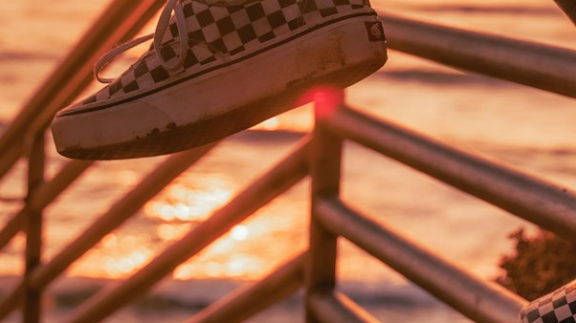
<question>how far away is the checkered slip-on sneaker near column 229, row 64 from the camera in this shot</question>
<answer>945 millimeters or so.</answer>
